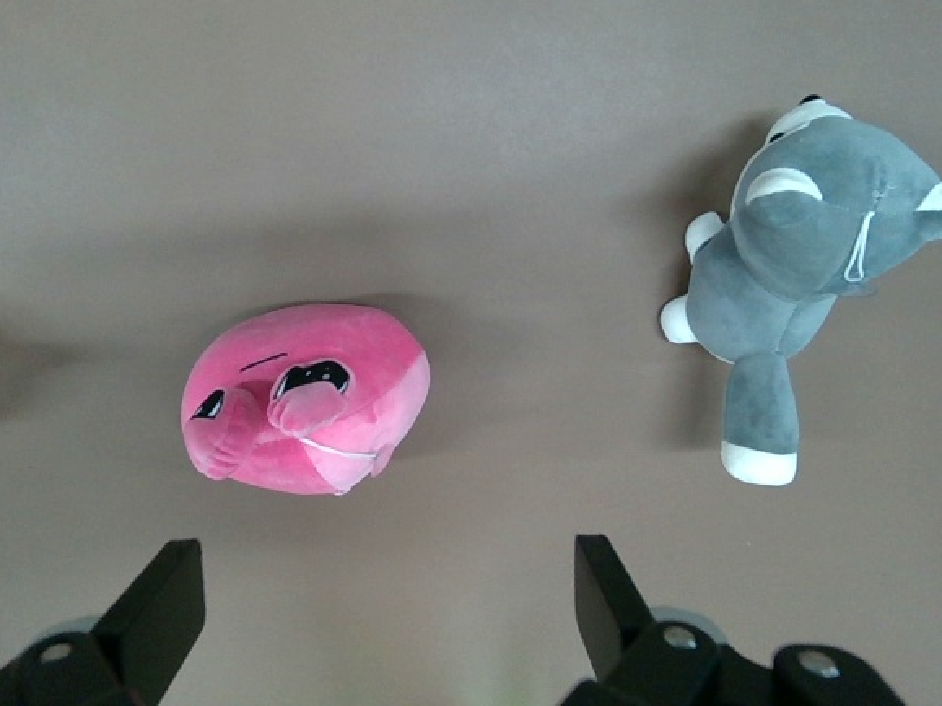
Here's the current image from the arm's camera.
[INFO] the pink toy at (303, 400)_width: 173mm
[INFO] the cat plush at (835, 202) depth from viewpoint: 374mm
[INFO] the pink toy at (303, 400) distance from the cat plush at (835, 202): 338mm
